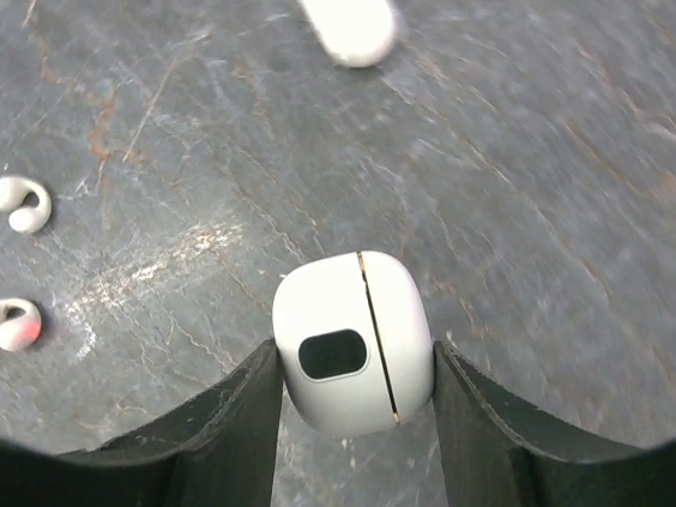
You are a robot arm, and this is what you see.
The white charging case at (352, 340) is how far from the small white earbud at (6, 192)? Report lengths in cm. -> 20.0 cm
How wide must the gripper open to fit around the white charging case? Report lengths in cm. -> 4.3 cm
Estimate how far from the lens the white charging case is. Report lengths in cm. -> 12.9 cm
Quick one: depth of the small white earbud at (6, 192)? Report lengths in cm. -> 22.0 cm
